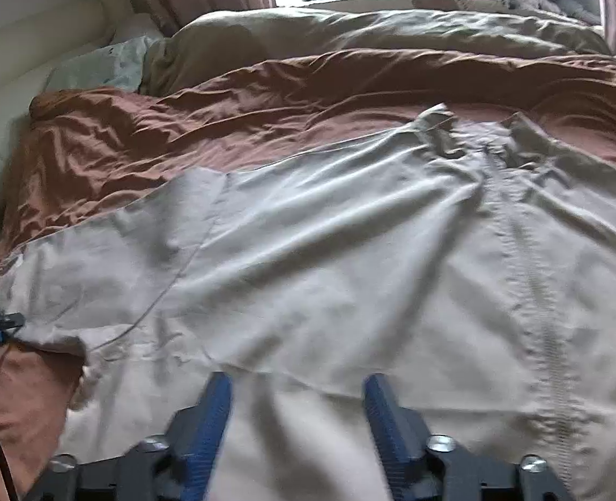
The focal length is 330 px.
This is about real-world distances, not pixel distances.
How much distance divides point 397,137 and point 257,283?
299 mm

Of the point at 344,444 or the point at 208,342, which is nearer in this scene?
the point at 344,444

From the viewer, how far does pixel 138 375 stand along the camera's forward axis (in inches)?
10.15

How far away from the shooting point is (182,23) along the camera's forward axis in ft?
3.904

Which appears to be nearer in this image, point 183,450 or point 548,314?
point 183,450

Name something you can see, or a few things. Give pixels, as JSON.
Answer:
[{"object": "collar", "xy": [473, 138]}, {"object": "brown bedspread", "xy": [98, 149]}, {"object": "rust-brown bedspread", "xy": [193, 116]}]

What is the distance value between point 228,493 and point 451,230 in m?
0.308

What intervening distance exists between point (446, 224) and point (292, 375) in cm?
21.9

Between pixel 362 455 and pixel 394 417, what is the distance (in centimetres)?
13.1

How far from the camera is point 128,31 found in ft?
3.619

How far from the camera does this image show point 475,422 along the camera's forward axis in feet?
0.590

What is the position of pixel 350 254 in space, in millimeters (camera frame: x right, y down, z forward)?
(41, 4, 328)

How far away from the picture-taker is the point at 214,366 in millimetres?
255

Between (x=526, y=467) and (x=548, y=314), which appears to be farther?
(x=548, y=314)

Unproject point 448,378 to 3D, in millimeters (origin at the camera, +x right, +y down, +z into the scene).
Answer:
(101, 88, 210)

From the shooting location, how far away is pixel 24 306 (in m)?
0.405

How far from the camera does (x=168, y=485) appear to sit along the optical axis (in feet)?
0.182

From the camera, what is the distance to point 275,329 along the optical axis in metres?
0.279
